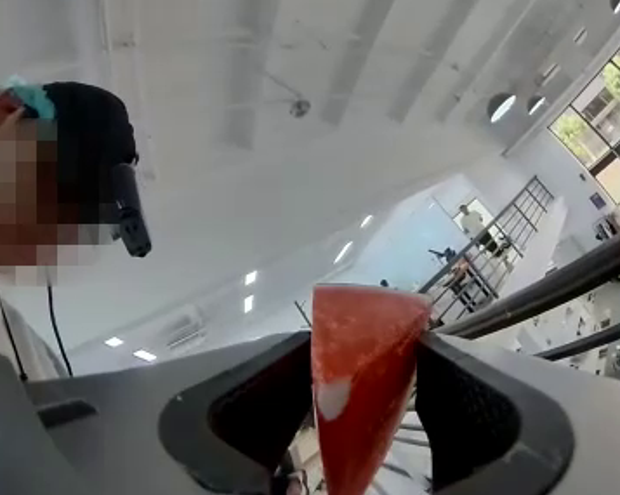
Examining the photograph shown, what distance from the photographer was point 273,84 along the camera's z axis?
2.42m

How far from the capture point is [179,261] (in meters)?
2.54

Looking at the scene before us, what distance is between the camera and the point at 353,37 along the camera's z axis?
239.0cm

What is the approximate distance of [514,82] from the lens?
4090mm

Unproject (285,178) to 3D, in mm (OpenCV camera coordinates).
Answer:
(-318, -856, 3225)

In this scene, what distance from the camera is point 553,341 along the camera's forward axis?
2.84m

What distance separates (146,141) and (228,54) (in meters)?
1.03

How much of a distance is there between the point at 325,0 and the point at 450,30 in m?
2.15

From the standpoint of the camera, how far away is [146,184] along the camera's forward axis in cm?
252.7

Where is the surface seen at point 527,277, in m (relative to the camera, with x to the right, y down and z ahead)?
(3.306, 0.571, 3.234)

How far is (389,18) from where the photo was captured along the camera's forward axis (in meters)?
2.27

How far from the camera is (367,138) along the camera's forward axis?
392.9cm

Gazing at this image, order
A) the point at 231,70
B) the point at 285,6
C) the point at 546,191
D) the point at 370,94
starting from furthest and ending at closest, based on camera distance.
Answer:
the point at 546,191, the point at 370,94, the point at 231,70, the point at 285,6

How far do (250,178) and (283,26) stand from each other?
1.68 m

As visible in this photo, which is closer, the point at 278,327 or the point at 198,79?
the point at 198,79

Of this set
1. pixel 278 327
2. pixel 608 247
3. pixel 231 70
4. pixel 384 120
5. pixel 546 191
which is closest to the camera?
pixel 608 247

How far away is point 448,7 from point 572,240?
20.188ft

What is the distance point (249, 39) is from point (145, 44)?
0.87 meters

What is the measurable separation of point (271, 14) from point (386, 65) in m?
1.93

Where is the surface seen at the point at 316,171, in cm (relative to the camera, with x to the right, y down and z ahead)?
(7.4, -101.4, 341.4)

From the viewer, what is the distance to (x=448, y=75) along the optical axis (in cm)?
347.1

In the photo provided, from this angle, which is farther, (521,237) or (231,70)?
(521,237)

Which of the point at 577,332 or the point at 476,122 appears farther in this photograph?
the point at 476,122
